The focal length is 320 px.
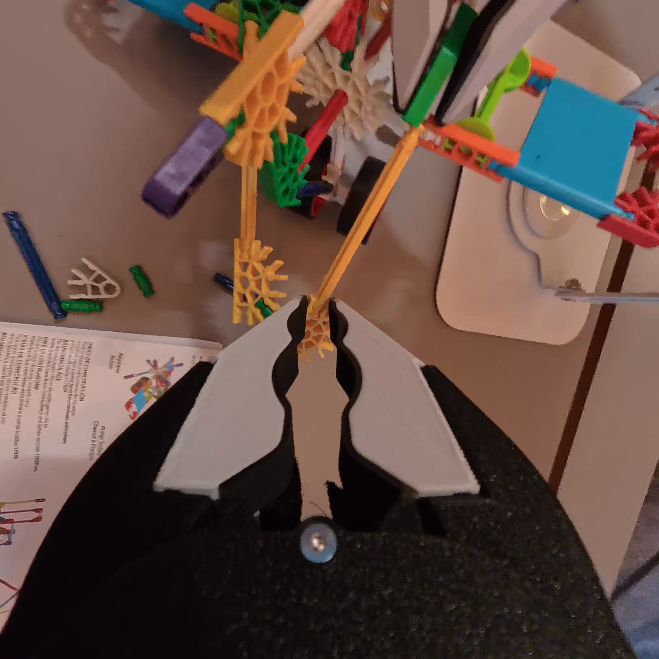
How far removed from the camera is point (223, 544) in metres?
0.05

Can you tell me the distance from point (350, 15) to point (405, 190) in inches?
5.40

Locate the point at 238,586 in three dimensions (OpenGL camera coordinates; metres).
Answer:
(-0.013, -0.037, -0.045)

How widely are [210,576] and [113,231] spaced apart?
0.613 ft

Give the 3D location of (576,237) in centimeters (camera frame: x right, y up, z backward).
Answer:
(20.9, 7.8, -28.2)

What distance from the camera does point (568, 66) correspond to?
0.827 ft

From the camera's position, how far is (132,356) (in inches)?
7.00

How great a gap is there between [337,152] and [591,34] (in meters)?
0.27

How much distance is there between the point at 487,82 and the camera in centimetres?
11.0

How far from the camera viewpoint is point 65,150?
0.16m

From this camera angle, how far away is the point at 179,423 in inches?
2.94

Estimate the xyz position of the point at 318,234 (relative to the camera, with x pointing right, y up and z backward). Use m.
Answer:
(-0.007, 0.062, -0.214)

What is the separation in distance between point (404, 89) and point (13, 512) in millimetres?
267

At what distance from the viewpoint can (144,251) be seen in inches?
7.17

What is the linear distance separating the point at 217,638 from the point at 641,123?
0.21m

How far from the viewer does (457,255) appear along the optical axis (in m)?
0.25

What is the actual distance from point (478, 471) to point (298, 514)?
8.39 inches

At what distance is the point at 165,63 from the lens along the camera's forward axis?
0.561ft
